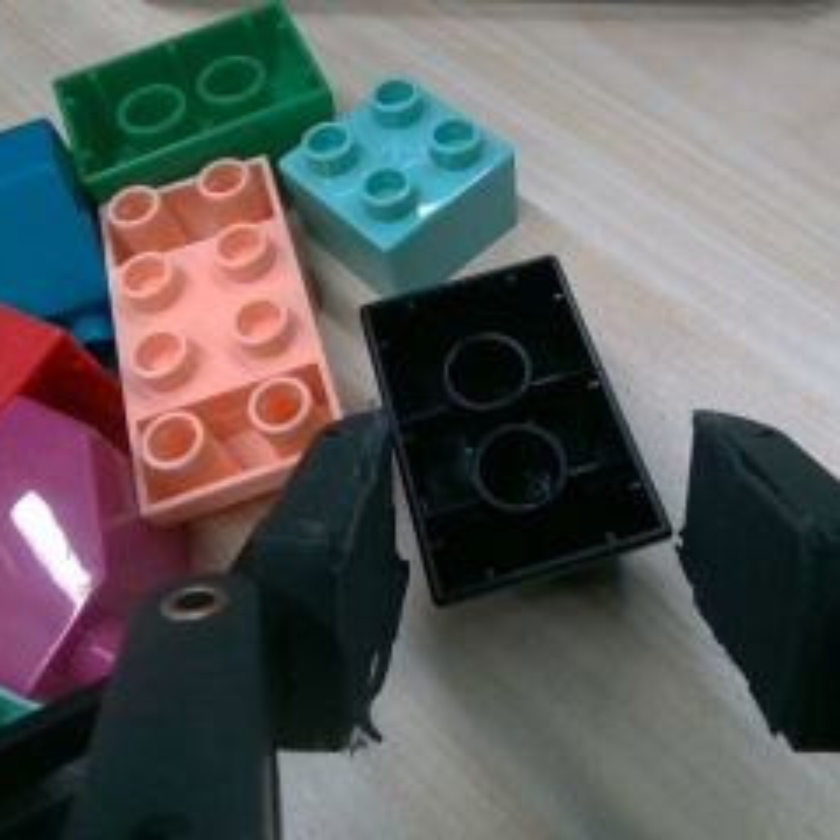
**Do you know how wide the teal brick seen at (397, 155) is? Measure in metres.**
About 0.037 m

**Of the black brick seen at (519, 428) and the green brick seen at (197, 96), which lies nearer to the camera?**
The black brick

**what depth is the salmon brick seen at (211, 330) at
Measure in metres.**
About 0.122 m

